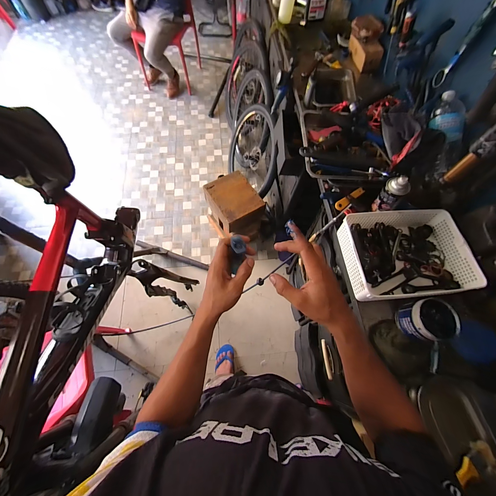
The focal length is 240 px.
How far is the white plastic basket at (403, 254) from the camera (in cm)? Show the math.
Edge pixels: (343, 259), (470, 247)
Physical size ≈ 36.6 cm
Size in pixels = √((470 − 343)² + (259 − 247)²) = 128 px
Depth = focal length × physical size / size in pixels = 240 × 36.6 / 128 = 68.6 cm
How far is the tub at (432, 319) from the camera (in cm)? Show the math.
Edge pixels: (394, 318), (460, 319)
Physical size ≈ 17.0 cm
Size in pixels = √((460 − 394)² + (319 − 318)²) = 66 px
Depth = focal length × physical size / size in pixels = 240 × 17.0 / 66 = 61.8 cm
